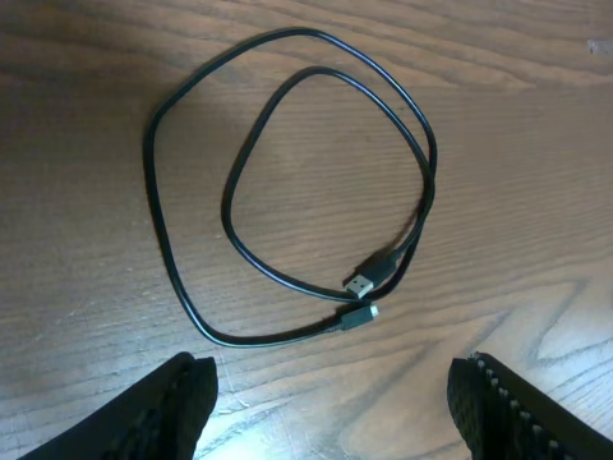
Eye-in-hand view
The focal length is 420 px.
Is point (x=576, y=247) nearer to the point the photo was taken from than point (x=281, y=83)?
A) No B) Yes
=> A) No
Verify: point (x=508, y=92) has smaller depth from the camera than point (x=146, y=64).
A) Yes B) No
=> B) No
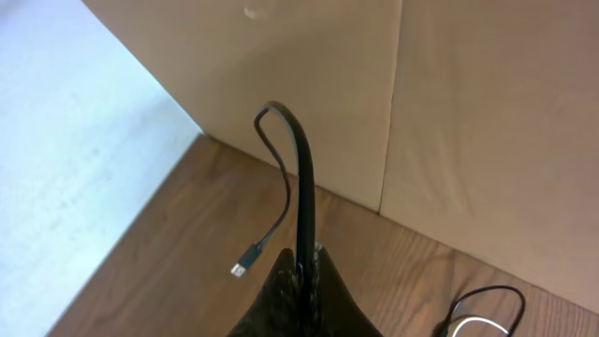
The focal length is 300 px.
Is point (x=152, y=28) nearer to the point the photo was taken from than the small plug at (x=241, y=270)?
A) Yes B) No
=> A) Yes
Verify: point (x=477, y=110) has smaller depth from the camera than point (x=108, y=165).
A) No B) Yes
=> B) Yes
